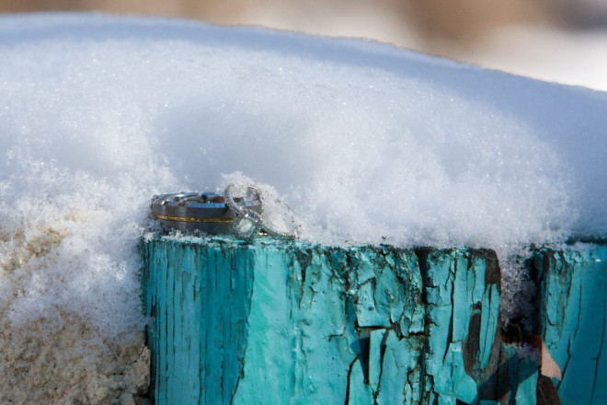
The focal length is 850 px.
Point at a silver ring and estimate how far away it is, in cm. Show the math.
Position in the image: (202, 212)
Edge pixels: (152, 212), (260, 211)
Span in the image = sqrt((260 - 152)^2 + (212 - 211)^2) = 108 px
Physical span ≈ 2.2 cm
Depth = focal length * physical span / span in the image = 850 * 2.2 / 108 = 17.3 cm
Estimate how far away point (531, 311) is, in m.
0.195
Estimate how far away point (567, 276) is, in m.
0.192
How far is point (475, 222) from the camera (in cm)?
19.1
